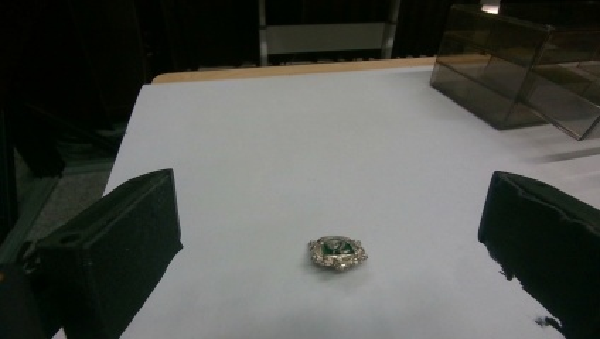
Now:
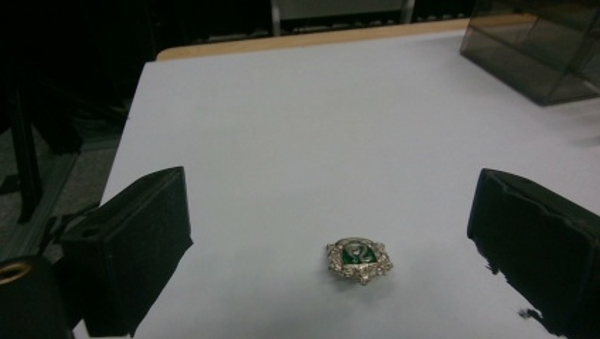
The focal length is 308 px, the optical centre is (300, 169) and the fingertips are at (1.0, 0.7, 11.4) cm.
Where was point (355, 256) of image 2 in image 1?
[335, 249]
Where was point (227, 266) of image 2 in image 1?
[215, 264]
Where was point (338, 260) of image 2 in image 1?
[320, 252]
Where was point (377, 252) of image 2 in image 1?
[354, 246]
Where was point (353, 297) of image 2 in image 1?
[334, 285]
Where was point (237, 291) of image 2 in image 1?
[225, 285]
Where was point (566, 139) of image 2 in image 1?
[521, 157]
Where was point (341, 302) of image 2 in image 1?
[323, 290]
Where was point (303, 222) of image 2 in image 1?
[288, 223]
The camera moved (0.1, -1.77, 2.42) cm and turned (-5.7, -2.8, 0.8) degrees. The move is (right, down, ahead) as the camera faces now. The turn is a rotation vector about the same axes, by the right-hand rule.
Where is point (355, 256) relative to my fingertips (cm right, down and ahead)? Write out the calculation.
In image 1: (335, 249)
Lens distortion: small
Without the rotation = (335, 249) rotated by (5.7, 2.8, -0.8) degrees = (350, 217)
Parallax in y = 217 - 256 = -39 px
Pixels from centre = 217 - 169 = 48 px
Depth = (focal length * move down - pixels from centre * move ahead) / parallax = (308 * (-1.77) - 48 * 2.42) / (-39) = (-545.16 - 116.16) / (-39) = -661.32 / (-39) = 17.0 cm
Right of the camera = (x - centre x) * depth / focal length = (355 - 300) * 17.0 / 308 = 3.0 cm
Down from the camera = (y - centre y) * depth / focal length = (256 - 169) * 17.0 / 308 = 4.8 cm
From the fingertips = (right, down, depth) - fingertips = (3.0, 4.8, 17.0) - (1.0, 0.7, 11.4) = (2.0, 4.1, 5.6) cm
Between the fingers? no
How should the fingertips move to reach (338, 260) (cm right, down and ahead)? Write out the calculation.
In image 1: (320, 252)
Lens distortion: small
Without the rotation = (320, 252) rotated by (5.7, 2.8, -0.8) degrees = (336, 220)
Parallax in y = 220 - 260 = -40 px
Pixels from centre = 220 - 169 = 51 px
Depth = (focal length * move down - pixels from centre * move ahead) / parallax = (308 * (-1.77) - 51 * 2.42) / (-40) = (-545.16 - 123.42) / (-40) = -668.58 / (-40) = 16.7 cm
Right of the camera = (x - centre x) * depth / focal length = (338 - 300) * 16.7 / 308 = 2.1 cm
Down from the camera = (y - centre y) * depth / focal length = (260 - 169) * 16.7 / 308 = 4.9 cm
From the fingertips = (right, down, depth) - fingertips = (2.1, 4.9, 16.7) - (1.0, 0.7, 11.4) = (1.1, 4.2, 5.3) cm
Between the fingers? no
